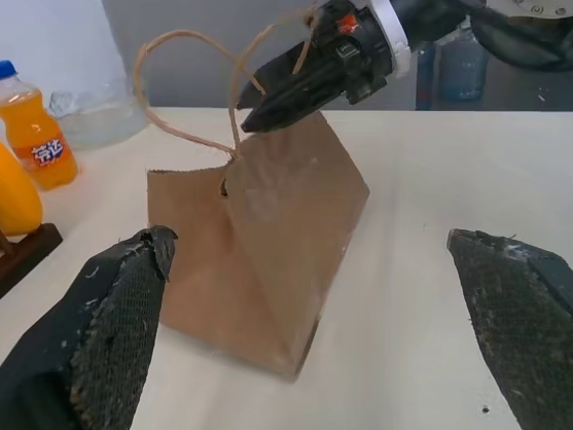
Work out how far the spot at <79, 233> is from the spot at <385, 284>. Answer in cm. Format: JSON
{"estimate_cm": 33.2}
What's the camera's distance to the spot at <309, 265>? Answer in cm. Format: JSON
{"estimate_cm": 28.5}
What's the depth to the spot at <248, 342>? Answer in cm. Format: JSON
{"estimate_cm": 25.7}
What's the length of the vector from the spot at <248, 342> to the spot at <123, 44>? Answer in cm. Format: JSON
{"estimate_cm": 74.3}
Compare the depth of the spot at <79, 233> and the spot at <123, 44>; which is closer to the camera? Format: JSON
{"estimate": "spot at <79, 233>"}
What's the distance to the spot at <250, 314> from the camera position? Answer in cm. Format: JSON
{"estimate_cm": 24.5}
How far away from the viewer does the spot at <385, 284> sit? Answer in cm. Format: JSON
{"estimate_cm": 32.2}
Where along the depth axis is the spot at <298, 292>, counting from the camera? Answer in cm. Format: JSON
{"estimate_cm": 26.7}
